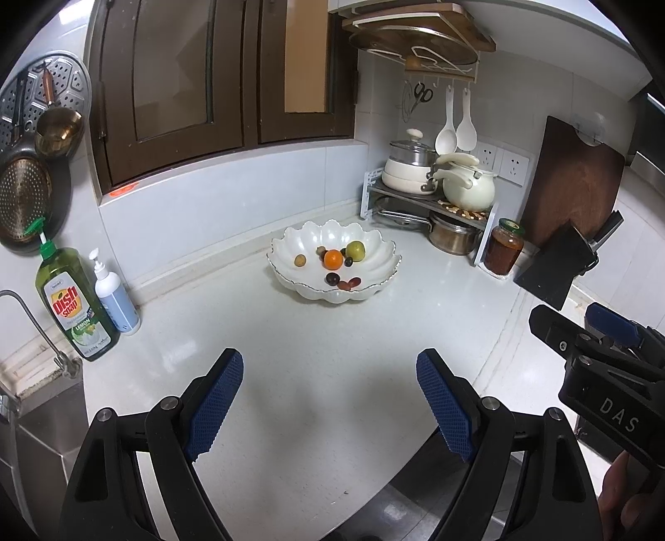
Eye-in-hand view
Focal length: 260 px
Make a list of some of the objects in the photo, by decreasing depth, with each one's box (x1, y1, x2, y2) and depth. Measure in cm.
1. stainless steel pot: [377, 210, 480, 256]; 65.3 cm
2. stainless steel pot: [390, 129, 438, 167]; 62.4 cm
3. white spoon: [435, 85, 458, 155]; 59.9 cm
4. white scalloped bowl: [267, 220, 401, 304]; 59.2 cm
5. green fruit: [345, 241, 366, 262]; 58.8 cm
6. black scissors: [411, 82, 433, 113]; 57.1 cm
7. orange fruit: [323, 250, 344, 270]; 56.4 cm
8. glass jar: [484, 218, 524, 276]; 54.8 cm
9. white spoon: [456, 88, 477, 151]; 54.8 cm
10. white pot: [435, 153, 497, 212]; 51.9 cm
11. white pump bottle: [89, 248, 141, 335]; 38.6 cm

